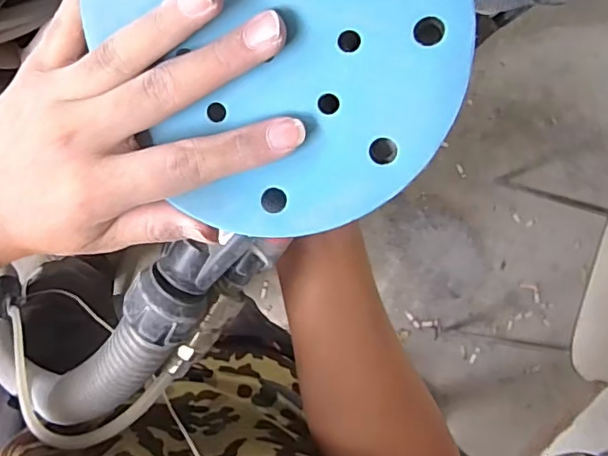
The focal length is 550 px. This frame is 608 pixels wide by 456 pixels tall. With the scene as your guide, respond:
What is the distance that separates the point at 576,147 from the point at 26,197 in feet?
5.675

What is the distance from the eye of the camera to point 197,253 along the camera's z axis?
27.7 centimetres

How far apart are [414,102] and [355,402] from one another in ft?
0.789

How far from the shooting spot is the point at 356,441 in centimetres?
39.3

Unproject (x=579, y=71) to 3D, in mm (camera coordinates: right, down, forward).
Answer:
(716, -426, 1546)

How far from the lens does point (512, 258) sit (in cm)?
154.4

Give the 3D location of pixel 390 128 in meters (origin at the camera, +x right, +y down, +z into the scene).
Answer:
(0.032, -0.039, 0.213)

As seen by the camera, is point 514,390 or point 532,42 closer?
point 532,42

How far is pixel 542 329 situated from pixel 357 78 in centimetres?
151.8

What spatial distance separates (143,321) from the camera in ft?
0.917

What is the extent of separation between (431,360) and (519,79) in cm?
74.5

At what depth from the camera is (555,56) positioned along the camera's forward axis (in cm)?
148.5

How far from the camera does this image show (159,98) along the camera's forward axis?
0.202 metres

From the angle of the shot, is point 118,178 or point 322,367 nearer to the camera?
point 118,178

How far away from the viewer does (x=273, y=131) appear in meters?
0.211

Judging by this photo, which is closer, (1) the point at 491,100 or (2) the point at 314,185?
(2) the point at 314,185

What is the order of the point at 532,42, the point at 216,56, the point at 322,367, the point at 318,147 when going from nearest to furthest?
the point at 216,56, the point at 318,147, the point at 322,367, the point at 532,42

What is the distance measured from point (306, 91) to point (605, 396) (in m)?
0.755

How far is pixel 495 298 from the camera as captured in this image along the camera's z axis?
1551 mm

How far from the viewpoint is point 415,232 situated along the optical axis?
148.0cm

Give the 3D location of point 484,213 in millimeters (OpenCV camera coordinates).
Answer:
(455, -51, 1523)

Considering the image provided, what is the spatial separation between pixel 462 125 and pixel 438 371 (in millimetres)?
617

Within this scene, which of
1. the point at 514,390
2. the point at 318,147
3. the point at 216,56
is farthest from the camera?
the point at 514,390
